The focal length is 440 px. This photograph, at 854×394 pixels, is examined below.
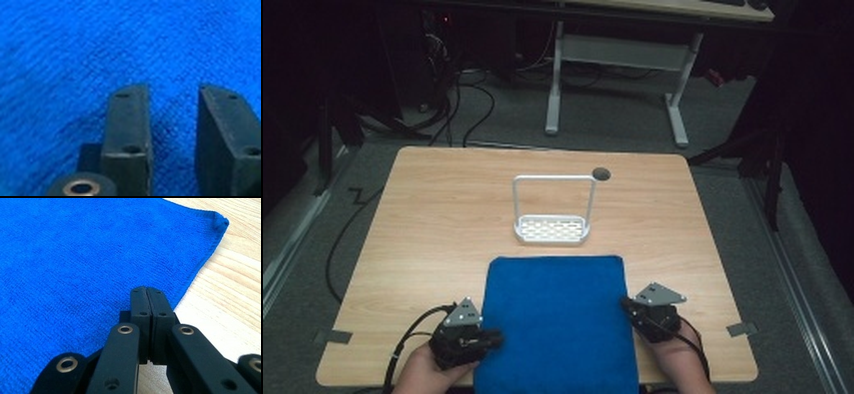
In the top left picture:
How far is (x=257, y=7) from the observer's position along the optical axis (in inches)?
6.39

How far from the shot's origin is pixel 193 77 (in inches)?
5.37

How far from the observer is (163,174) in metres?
0.111

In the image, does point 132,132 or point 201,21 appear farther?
point 201,21

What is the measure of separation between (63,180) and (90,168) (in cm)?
1.4

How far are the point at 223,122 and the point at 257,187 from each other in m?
0.016

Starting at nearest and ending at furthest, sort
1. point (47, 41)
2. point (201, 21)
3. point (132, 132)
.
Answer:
1. point (132, 132)
2. point (47, 41)
3. point (201, 21)

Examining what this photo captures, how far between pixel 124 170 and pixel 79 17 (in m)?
0.071

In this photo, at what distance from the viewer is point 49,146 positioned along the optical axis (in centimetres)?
10.3

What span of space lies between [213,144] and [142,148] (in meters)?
0.018

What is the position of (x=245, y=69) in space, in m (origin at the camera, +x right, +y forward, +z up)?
(0.038, 0.146, 0.009)

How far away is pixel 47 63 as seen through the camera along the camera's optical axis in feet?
0.385

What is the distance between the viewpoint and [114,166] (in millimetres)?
73

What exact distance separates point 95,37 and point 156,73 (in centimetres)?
2.1

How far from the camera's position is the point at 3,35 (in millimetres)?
117

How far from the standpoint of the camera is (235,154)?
7.4 cm

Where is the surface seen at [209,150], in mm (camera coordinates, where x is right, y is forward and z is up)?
(16, 89, -11)

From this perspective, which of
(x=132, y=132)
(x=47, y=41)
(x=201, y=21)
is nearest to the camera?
(x=132, y=132)

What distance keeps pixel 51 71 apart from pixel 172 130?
0.036 m

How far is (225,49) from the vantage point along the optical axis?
0.147m

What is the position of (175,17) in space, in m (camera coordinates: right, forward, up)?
(0.015, 0.148, 0.027)
